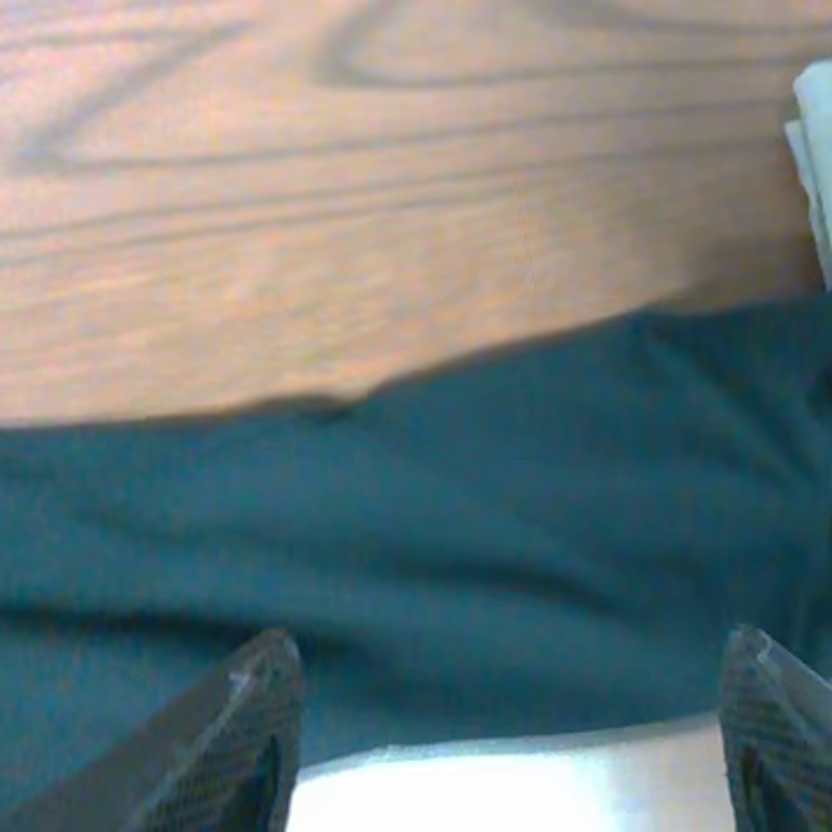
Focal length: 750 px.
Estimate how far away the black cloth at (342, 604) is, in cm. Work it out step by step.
True size ≈ 12.4 cm
Edges: (313, 412), (365, 748)
Size in the image = √((365 − 313)² + (748 − 412)²) = 340 px
Distance from the camera = focal length × true size ÷ size in the image = 750 × 12.4 ÷ 340 = 27.4 cm
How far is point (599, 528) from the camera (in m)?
0.264
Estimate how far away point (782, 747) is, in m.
0.074
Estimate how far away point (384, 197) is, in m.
0.292
